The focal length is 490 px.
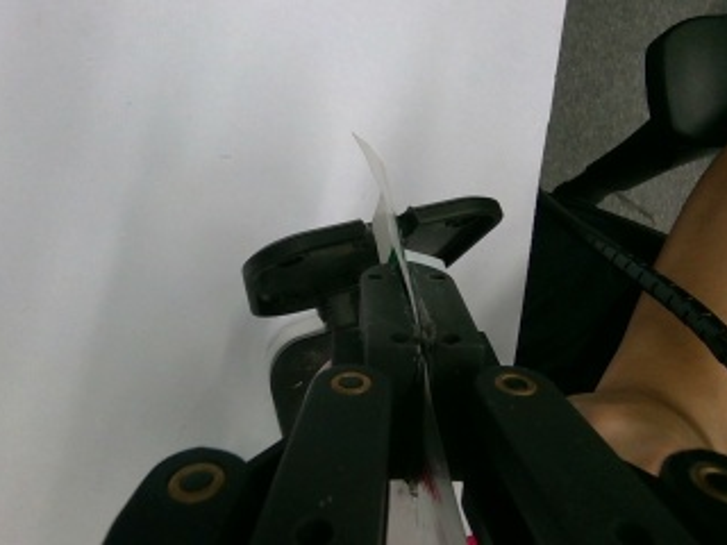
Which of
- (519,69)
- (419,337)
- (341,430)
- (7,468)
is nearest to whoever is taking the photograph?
(341,430)

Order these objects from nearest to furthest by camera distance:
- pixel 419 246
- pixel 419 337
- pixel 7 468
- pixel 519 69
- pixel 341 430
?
pixel 341 430 < pixel 419 337 < pixel 419 246 < pixel 7 468 < pixel 519 69

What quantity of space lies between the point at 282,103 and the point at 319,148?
32 millimetres

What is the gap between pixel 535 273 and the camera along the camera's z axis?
0.413m

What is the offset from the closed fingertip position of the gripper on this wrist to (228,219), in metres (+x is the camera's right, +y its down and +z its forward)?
(-0.082, -0.037, 0.154)

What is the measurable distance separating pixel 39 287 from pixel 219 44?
158mm

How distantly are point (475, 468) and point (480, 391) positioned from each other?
0.013 meters

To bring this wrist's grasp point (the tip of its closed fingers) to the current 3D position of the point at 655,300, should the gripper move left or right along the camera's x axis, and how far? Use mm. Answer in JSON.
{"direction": "right", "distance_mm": 142}

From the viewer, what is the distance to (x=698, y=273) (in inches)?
10.14

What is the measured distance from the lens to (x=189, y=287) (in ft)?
0.861

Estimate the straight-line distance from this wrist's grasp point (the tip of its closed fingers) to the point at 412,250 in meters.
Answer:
0.020

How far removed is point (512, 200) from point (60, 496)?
0.298 m

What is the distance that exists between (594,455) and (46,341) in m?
0.266

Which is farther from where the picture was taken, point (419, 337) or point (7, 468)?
point (7, 468)

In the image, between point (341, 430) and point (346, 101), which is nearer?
point (341, 430)

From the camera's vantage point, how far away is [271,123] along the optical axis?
273 millimetres

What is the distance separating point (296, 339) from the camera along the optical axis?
7.69 inches

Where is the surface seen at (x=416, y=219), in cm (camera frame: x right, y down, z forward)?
(1.1, -1.1, 10.3)

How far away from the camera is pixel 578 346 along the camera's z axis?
0.406m

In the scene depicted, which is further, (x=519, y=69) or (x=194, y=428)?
(x=519, y=69)

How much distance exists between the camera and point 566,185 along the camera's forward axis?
629mm

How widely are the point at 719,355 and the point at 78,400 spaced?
30.6 cm

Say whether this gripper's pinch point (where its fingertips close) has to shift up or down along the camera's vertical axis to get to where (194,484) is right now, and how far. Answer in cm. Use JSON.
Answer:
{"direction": "down", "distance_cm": 1.7}

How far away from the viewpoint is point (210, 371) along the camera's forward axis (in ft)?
0.867

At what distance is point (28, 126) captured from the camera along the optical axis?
245mm

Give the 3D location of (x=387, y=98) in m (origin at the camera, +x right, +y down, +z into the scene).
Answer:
(0.014, -0.101, 0.288)

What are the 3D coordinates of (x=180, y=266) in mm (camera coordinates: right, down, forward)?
(-97, -3, 262)
